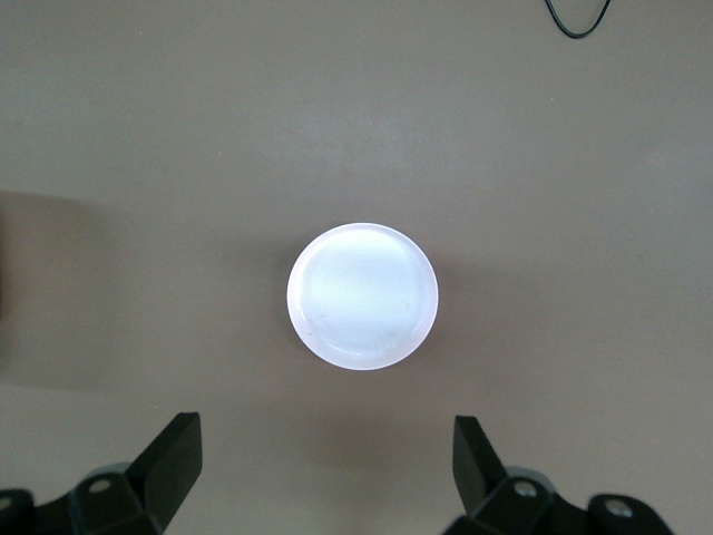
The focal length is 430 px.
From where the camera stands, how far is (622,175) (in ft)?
1.69

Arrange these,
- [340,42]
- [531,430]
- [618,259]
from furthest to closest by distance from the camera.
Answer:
[531,430]
[618,259]
[340,42]

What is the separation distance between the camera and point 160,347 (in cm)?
56.8

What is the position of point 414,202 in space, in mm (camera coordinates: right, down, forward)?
(68, -82, 528)

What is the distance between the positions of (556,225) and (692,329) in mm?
225

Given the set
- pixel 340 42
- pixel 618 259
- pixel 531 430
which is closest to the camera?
pixel 340 42

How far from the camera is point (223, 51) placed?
505mm

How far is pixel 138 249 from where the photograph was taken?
0.55 metres

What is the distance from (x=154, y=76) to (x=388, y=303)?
39.5 cm

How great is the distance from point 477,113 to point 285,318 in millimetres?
345

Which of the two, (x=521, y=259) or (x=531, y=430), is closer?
(x=521, y=259)

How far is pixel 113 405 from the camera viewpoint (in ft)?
1.91

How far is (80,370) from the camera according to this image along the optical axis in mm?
576

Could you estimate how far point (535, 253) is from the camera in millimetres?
534

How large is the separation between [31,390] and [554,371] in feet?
2.30

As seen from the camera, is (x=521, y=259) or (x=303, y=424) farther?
(x=303, y=424)

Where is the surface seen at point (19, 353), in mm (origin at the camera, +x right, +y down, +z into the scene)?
(-457, 114, 574)

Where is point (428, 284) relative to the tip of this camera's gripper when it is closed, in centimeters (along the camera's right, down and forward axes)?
(9.5, -4.1, 36.4)

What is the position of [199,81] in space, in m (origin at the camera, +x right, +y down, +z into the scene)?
(-0.190, -0.224, 0.512)

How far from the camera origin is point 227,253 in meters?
0.55

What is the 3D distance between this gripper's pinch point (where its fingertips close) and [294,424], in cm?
45.0

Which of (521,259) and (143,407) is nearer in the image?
(521,259)

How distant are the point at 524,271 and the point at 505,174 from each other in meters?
0.12

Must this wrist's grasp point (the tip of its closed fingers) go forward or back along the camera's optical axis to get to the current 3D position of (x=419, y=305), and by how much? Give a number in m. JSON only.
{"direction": "forward", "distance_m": 0.376}

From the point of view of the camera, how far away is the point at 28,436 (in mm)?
594

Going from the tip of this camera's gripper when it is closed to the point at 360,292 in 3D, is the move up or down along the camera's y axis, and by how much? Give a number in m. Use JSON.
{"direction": "up", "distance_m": 0.031}

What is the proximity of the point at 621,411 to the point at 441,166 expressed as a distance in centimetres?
40.1
